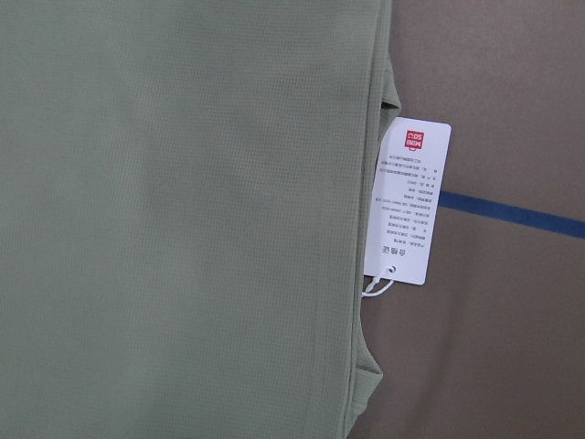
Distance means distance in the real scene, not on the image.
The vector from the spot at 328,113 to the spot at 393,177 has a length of 5.7 cm.
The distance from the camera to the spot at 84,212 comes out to 27.1 cm.
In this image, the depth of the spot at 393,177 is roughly 26.3 cm.
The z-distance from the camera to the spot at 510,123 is 25.9 cm.
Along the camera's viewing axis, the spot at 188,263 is 26.4 cm out.
